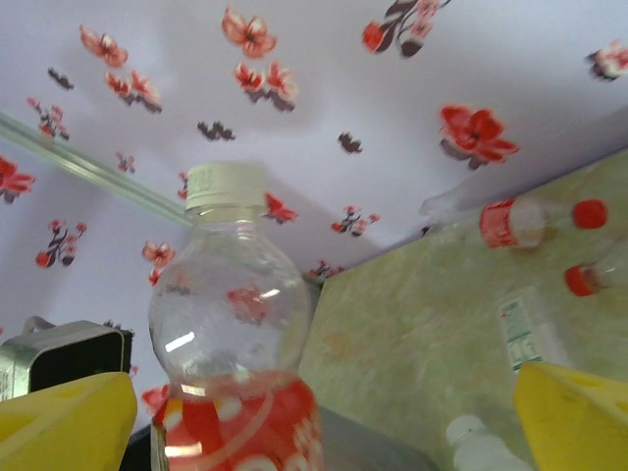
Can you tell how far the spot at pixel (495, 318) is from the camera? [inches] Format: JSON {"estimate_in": 19}
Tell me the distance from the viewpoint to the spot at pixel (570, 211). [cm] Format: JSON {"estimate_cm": 40}
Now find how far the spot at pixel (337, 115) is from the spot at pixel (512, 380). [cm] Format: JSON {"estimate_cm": 40}
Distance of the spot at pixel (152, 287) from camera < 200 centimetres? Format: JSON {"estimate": true}
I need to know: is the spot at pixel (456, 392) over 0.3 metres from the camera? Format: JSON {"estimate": true}
